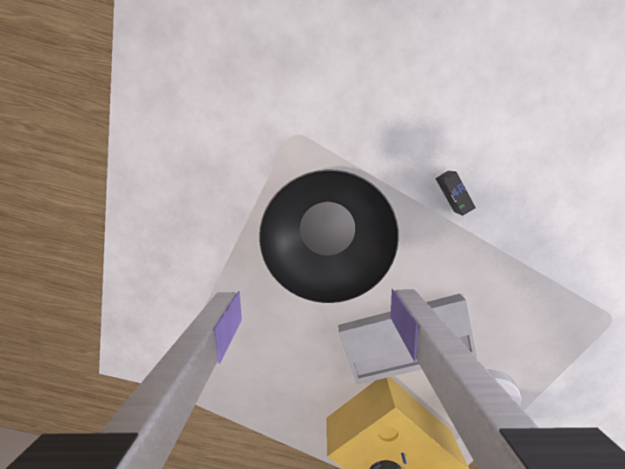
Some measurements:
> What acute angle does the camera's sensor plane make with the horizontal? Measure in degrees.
~16°
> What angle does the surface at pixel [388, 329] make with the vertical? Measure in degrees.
~90°
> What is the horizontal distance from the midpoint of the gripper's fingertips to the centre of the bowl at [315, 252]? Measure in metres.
~0.021 metres
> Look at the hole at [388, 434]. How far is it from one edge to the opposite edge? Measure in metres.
~0.027 metres
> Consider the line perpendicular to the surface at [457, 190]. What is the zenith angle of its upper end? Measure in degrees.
~0°
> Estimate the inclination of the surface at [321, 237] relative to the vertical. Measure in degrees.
~90°
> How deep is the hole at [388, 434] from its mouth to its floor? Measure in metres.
~0.004 metres
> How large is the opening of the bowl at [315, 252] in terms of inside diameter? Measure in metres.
~0.151 metres
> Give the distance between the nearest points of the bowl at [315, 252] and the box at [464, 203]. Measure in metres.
~0.074 metres
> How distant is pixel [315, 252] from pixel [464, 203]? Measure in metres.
~0.187 metres
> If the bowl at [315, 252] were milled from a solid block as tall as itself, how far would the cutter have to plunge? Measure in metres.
~0.050 metres
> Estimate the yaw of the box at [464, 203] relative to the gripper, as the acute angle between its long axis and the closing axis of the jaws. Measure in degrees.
~57°
